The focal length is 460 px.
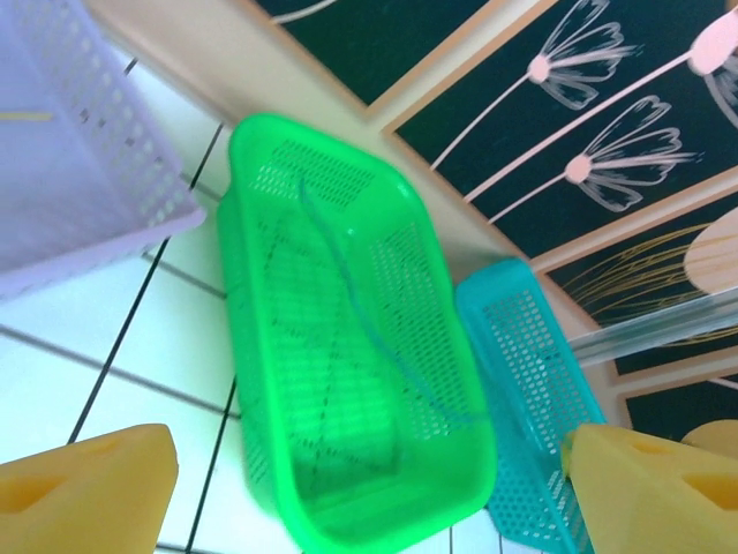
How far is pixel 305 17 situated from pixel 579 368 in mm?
597

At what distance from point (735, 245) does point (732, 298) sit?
0.119 meters

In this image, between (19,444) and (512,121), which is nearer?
(19,444)

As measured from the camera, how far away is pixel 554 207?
0.613 meters

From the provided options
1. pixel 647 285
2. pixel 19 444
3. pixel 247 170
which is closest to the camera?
pixel 19 444

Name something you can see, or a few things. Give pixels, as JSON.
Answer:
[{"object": "thin green strand", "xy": [347, 278]}]

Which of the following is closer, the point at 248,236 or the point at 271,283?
the point at 248,236

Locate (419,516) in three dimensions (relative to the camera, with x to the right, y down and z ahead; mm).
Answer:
(41, 185, 355)

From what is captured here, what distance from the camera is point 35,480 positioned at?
7.2 cm

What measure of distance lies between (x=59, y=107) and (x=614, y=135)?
559mm

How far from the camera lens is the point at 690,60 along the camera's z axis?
0.448m

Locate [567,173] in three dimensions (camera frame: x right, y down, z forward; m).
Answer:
(0.252, -0.132, 0.568)

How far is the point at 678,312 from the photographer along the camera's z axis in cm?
75.5

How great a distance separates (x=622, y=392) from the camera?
2.593 feet

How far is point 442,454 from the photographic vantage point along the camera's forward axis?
0.469m

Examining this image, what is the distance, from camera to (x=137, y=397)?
1.092ft

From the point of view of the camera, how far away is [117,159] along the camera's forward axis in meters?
0.367

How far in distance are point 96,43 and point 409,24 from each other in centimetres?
27.7
